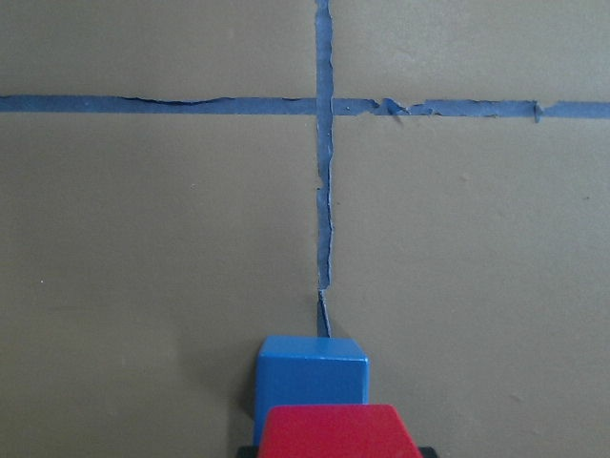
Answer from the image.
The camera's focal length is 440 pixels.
* **point (337, 104) z distance from camera:** 25.8 centimetres.
* **camera range to point (321, 310):** 25.0 centimetres.
* **distance between point (321, 310) and point (90, 154):** 15.8 centimetres.
* **3D dist point (244, 197) to point (452, 19):** 16.3 centimetres.
* **point (383, 72) to point (337, 104) dist:** 3.3 centimetres.
* **point (244, 197) camera depth:** 25.2 centimetres.
* **distance camera to point (452, 19):** 26.4 centimetres.
* **point (383, 72) camera range:** 26.0 centimetres.
